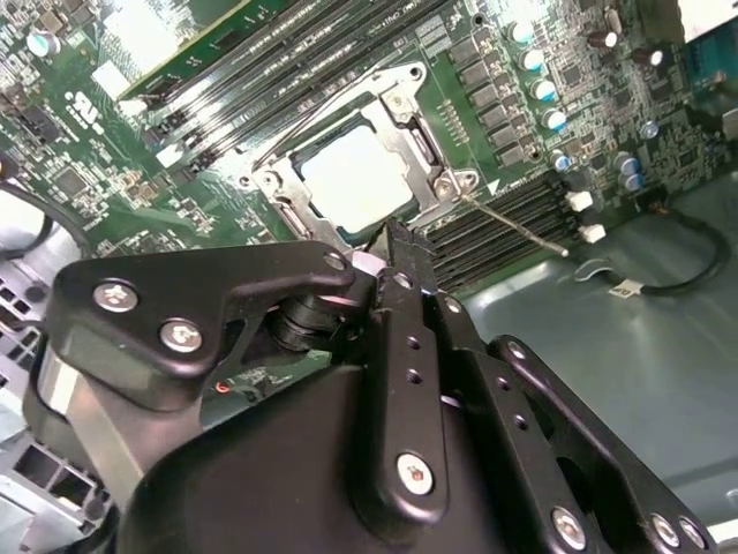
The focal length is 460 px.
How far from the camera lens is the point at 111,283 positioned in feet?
0.235

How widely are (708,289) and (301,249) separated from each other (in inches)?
6.75

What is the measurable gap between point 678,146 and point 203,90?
0.220 meters

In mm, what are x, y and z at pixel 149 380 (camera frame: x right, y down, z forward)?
(-31, 15, 65)

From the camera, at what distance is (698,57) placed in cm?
18.9

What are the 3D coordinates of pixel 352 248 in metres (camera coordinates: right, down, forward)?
(-0.007, -0.013, 0.235)

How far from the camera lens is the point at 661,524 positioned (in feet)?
0.254

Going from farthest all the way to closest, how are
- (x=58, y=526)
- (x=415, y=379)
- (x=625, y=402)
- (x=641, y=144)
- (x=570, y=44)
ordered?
(x=58, y=526) > (x=641, y=144) > (x=570, y=44) > (x=625, y=402) > (x=415, y=379)

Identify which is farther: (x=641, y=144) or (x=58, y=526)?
(x=58, y=526)

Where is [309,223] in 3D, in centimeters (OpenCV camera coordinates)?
(-2.8, -2.6, 22.8)

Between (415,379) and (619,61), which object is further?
(619,61)

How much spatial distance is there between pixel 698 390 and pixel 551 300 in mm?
80

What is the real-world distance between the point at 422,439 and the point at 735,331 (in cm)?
15.9

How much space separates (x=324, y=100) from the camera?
202 mm

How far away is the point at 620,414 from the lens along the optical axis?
0.544 ft

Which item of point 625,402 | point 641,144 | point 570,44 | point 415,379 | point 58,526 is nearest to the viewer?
point 415,379

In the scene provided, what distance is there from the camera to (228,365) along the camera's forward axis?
0.304 feet

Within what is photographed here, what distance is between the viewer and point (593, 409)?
0.174 metres

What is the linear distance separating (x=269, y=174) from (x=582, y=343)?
0.527ft

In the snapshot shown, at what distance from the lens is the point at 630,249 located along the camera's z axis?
0.221 m

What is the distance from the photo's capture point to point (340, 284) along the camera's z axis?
4.20 inches

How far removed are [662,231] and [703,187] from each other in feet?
0.110

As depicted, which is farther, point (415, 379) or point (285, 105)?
point (285, 105)
